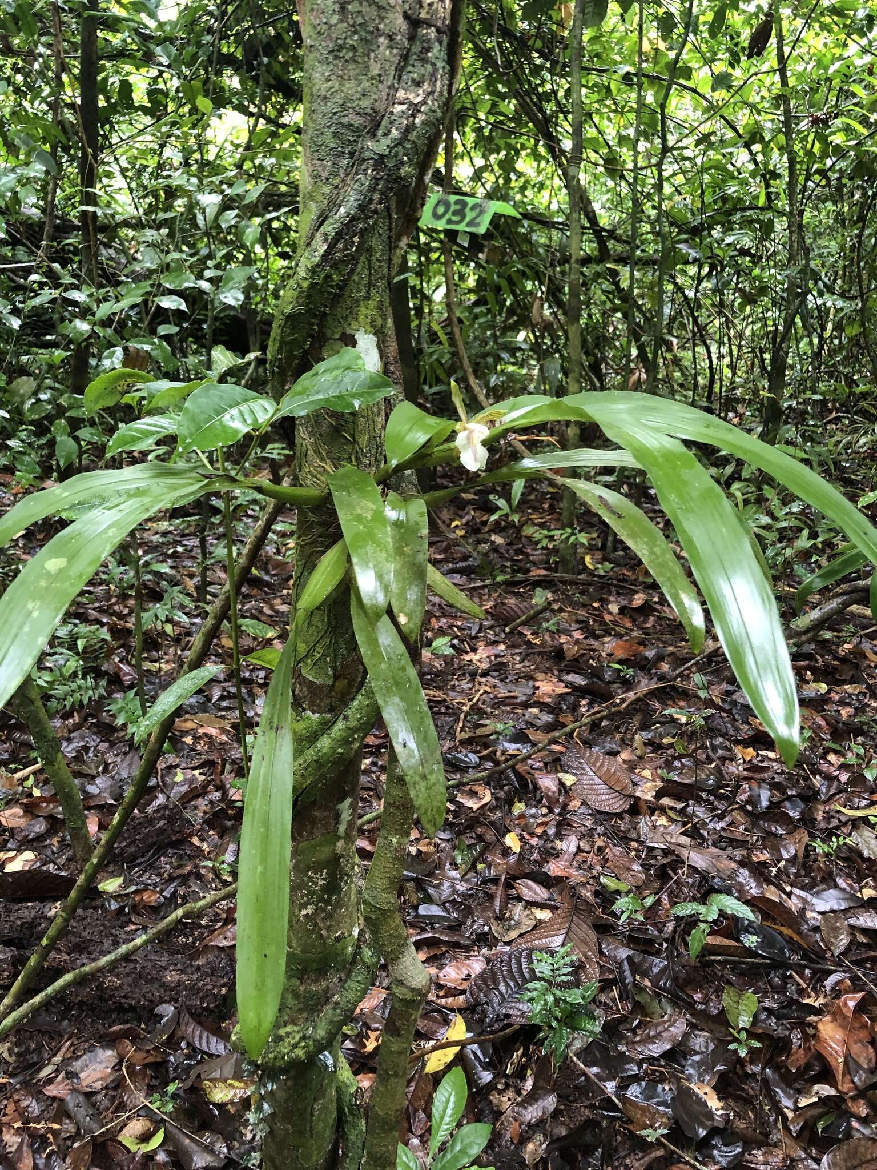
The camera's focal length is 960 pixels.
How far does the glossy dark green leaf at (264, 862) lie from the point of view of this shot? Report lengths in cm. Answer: around 67 cm
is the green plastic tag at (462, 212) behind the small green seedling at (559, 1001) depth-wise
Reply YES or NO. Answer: NO
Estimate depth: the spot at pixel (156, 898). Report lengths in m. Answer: around 1.46 m
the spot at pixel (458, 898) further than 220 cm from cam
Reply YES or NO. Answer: NO
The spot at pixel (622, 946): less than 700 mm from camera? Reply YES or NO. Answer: NO
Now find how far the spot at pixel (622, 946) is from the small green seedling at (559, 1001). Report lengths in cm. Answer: around 18 cm
